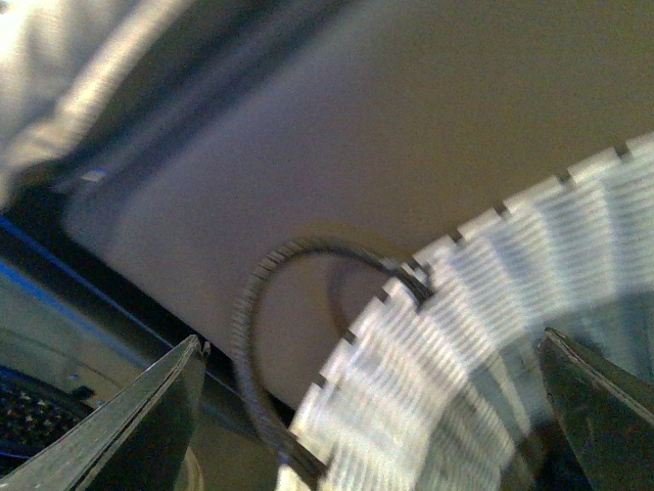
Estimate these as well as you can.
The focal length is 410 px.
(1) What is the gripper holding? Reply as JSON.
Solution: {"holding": null}
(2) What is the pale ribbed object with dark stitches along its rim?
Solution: It looks like a woven basket with a looped handle.
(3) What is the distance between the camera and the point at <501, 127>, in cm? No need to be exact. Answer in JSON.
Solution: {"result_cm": 24}
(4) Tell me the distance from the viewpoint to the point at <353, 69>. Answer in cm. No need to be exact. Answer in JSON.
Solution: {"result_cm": 23}
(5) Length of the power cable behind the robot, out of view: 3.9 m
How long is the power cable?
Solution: The power cable is 3.9 m long.
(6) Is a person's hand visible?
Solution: No, no hand is visible.
